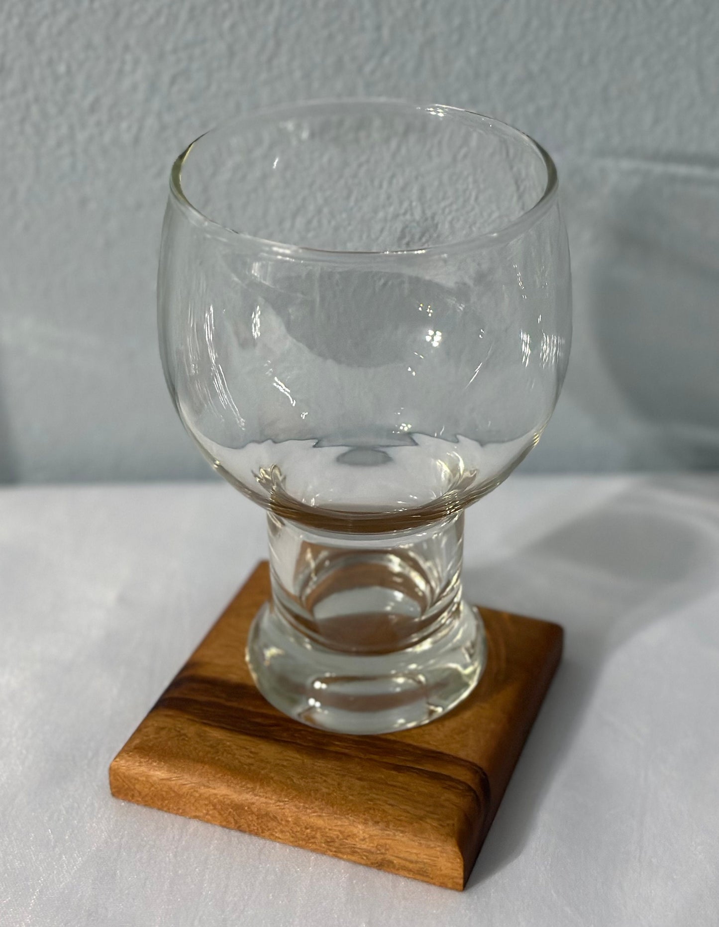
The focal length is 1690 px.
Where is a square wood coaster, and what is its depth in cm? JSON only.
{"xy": [339, 773], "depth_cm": 38.4}
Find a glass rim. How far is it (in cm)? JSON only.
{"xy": [331, 253], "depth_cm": 33.4}
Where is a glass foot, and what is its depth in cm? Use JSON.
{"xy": [367, 676], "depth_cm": 40.3}
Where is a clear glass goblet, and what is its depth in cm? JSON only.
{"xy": [362, 378], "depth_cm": 36.7}
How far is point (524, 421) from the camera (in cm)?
37.5
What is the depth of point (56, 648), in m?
0.444
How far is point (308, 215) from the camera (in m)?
0.439
